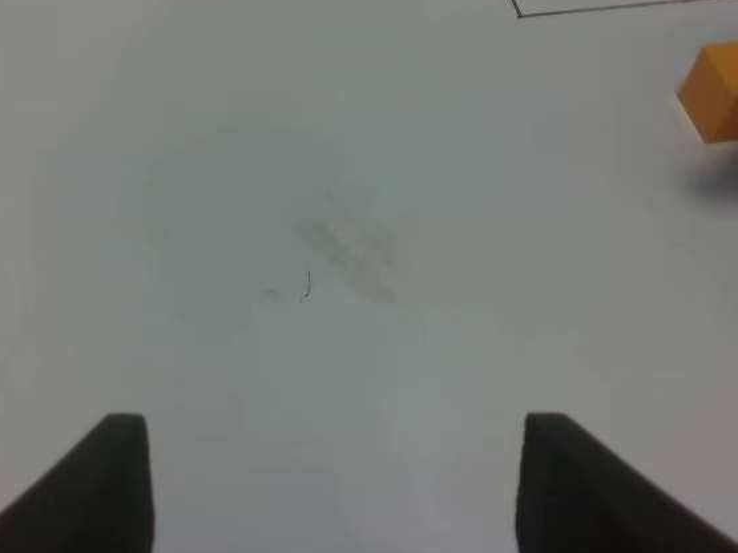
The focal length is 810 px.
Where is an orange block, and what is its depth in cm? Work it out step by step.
Position in the image: (714, 89)
Opposite edges: (707, 45), (707, 142)
Span in pixels = 142 - 45 = 97 px
Physical span ≈ 5.0 cm
Depth = focal length * physical span / span in pixels = 810 * 5.0 / 97 = 41.8 cm
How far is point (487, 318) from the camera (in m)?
0.372
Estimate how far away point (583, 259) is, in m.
0.389
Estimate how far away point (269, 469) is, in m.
0.334
